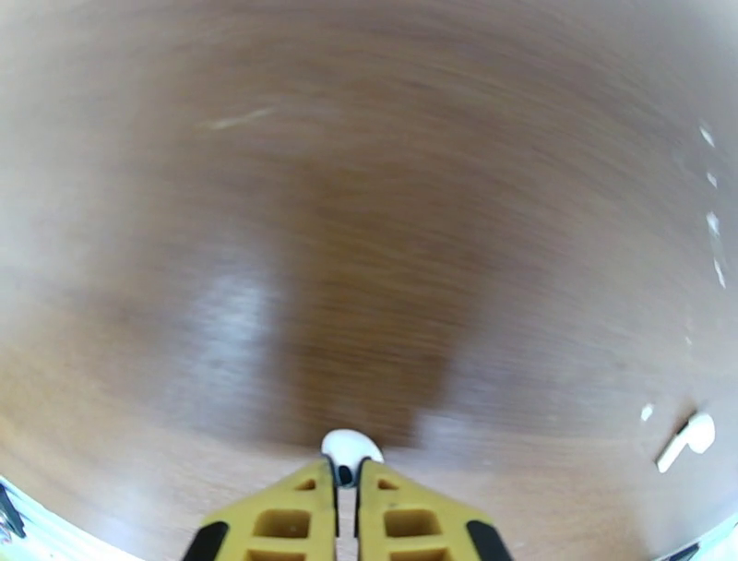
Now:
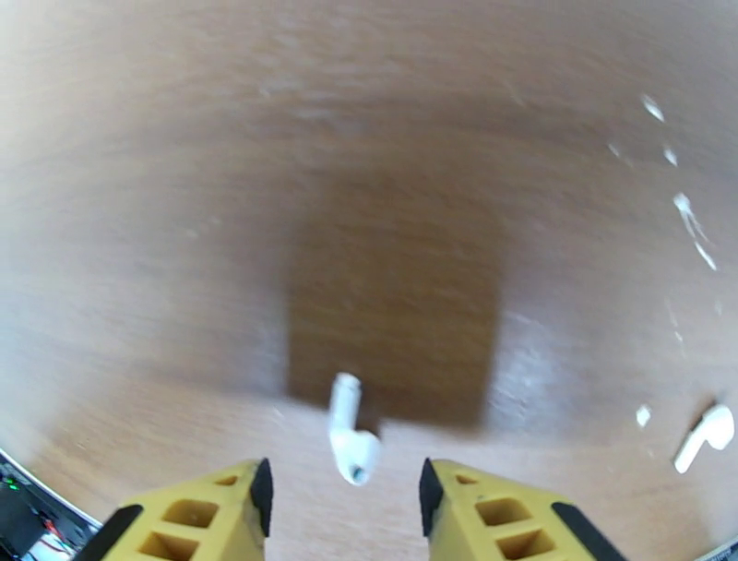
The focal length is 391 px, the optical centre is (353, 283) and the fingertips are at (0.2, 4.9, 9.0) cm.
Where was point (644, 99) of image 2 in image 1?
[701, 124]
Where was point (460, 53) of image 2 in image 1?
[577, 23]
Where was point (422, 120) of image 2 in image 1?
[536, 67]
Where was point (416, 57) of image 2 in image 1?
[538, 9]
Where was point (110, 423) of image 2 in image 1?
[43, 374]
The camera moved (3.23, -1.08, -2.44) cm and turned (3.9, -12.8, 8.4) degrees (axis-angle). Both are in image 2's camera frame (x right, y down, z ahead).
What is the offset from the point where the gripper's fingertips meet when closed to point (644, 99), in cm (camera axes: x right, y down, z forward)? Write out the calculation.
In image 1: (701, 124)
Lens distortion: too large to triangulate
Estimated depth ~ 7.2 cm
Right of the camera ~ 8.1 cm
Down from the camera ~ -5.1 cm
From the fingertips = (right, down, depth) - fingertips = (8.1, -5.1, 7.2) - (0.2, 4.9, 9.0) = (7.9, -10.0, -1.8) cm
Between the fingers? no
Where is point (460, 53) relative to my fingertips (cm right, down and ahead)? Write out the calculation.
In image 1: (577, 23)
Lens distortion: too large to triangulate
Estimated depth ~ 8.1 cm
Right of the camera ~ 2.7 cm
Down from the camera ~ -5.7 cm
From the fingertips = (right, down, depth) - fingertips = (2.7, -5.7, 8.1) - (0.2, 4.9, 9.0) = (2.5, -10.6, -0.9) cm
Between the fingers? no
